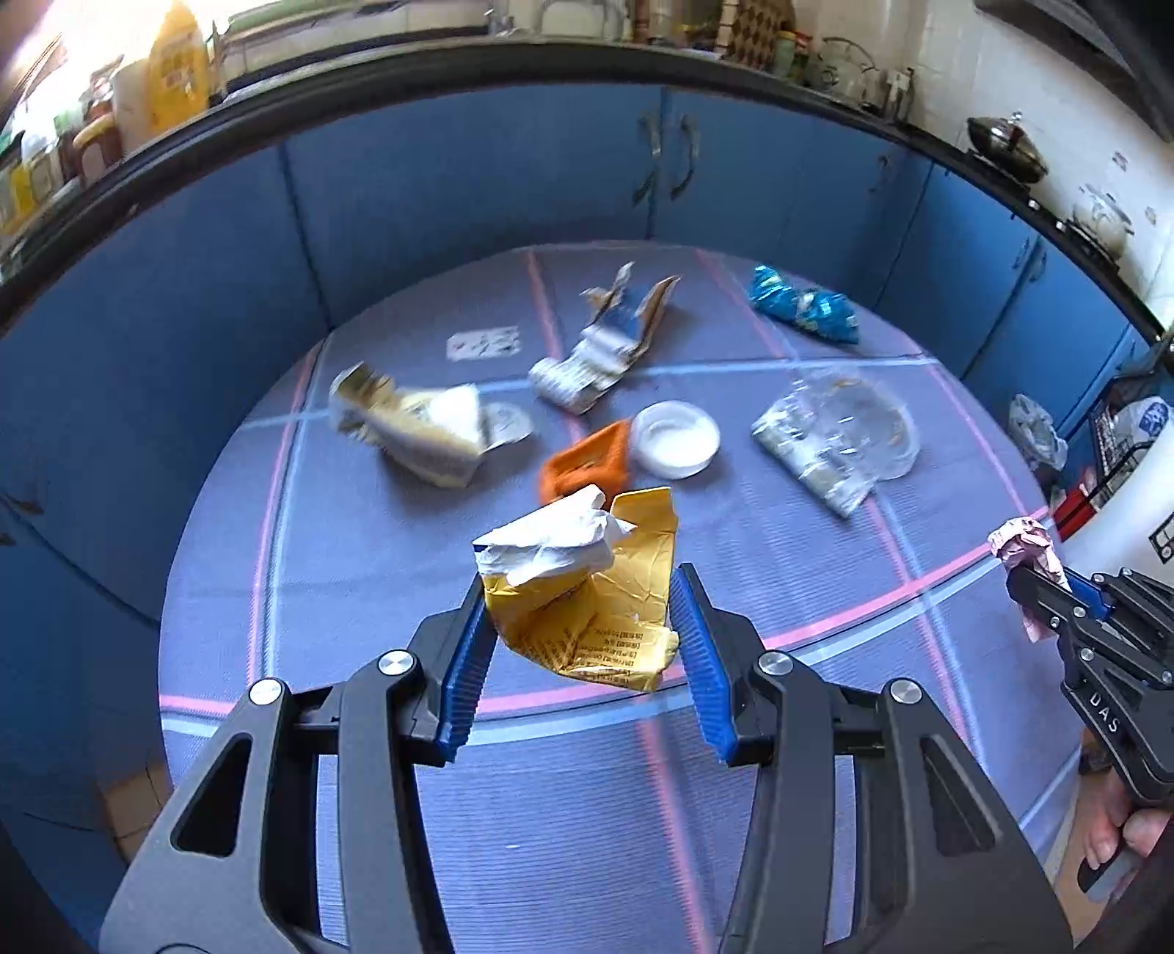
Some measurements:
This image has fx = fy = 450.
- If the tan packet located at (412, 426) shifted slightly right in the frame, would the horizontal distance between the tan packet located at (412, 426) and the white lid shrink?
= yes
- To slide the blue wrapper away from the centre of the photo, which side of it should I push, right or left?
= left
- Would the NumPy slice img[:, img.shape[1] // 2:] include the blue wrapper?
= yes
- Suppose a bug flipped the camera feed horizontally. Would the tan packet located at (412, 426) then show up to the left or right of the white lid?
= right
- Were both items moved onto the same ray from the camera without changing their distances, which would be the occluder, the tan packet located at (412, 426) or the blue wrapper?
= the tan packet
